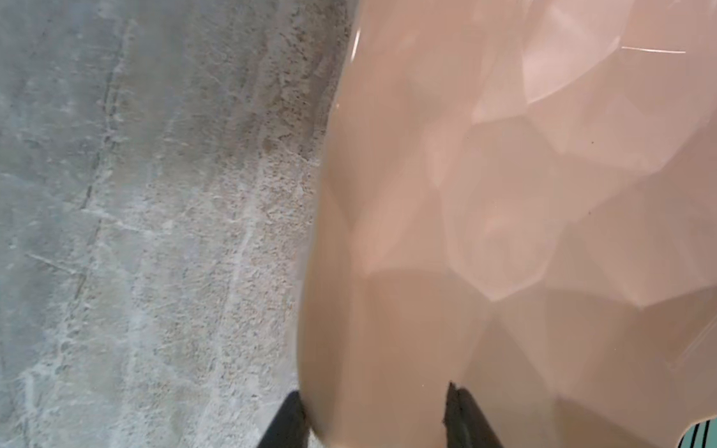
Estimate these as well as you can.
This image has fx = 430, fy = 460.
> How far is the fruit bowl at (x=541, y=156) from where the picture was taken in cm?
I'd say 20.4 centimetres.
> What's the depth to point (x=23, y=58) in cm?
Roughly 12.2 centimetres from the viewpoint.
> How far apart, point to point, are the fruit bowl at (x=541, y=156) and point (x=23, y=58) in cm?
20.4 centimetres
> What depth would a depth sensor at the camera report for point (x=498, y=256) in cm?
I'd estimate 20.7 centimetres.
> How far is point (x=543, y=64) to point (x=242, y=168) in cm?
About 13.9 centimetres apart.
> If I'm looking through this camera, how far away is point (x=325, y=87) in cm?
16.7 centimetres.
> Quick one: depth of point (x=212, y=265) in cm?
15.6 centimetres.
